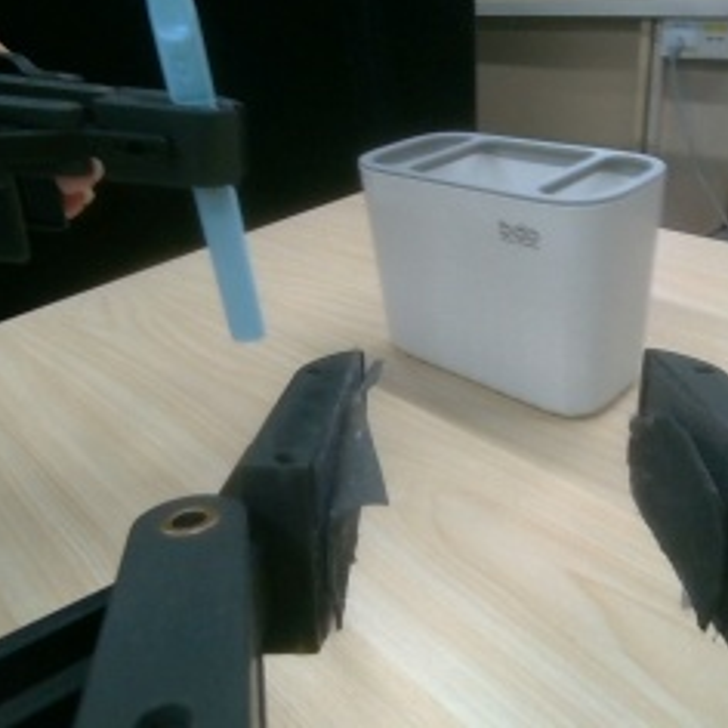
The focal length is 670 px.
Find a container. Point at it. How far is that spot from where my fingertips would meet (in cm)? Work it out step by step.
Where the fingertips would meet: at (496, 396), depth ≈ 11.2 cm
Container: at (513, 220), depth ≈ 28.6 cm
Forward = object depth - fingertip depth = 28.6 - 11.2 = 17.4 cm
Right of the fingertips ≈ 2.1 cm
Down from the fingertips ≈ -6.5 cm
Distance = sqrt(forward^2 + right^2 + down^2) = sqrt(17.4^2 + 2.1^2 + (-6.5)^2) = 18.7 cm
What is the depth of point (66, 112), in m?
0.186
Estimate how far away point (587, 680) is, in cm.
21.1
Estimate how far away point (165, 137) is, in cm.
19.5
